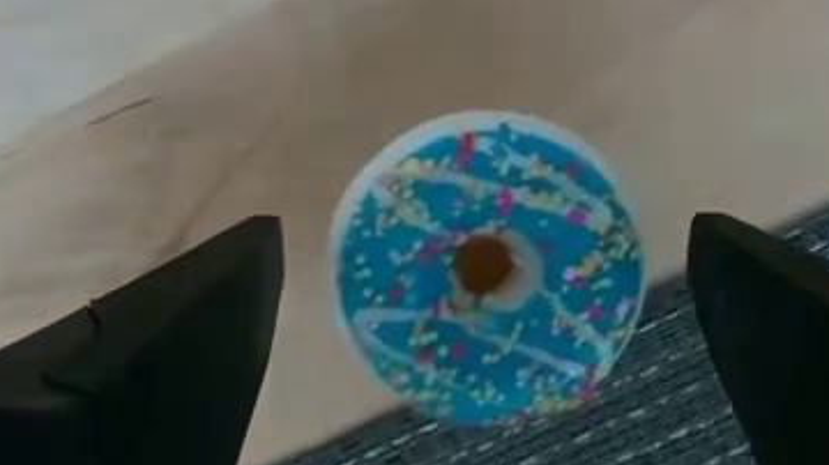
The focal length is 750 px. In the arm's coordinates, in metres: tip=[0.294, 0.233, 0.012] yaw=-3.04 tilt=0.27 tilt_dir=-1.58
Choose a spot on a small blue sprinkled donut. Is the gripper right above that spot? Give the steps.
Small blue sprinkled donut: at (484, 268)
Spot straight below the gripper: (493, 252)
Offset right in the picture ≈ -0.001 m
Offset up in the picture ≈ -0.002 m
Picture right, in the arm's axes = (cos(yaw), sin(yaw)) = (cos(-3.04), sin(-3.04)) = (-0.995, -0.101)
Picture up, in the arm's axes = (-sin(yaw), cos(yaw)) = (0.101, -0.995)
Move = offset right * picture right + offset up * picture up = -0.001 * (-0.995, -0.101) + (-0.002) * (0.101, -0.995) = (0.001, 0.002) m
Target = tip + move = (0.294, 0.233) + (0.001, 0.002) = (0.295, 0.235) m
Length of the move = sqrt(0.001^2 + 0.002^2) = 0.002 m
Lined up (within 0.02 m)? 0.002 < 0.02, so yes
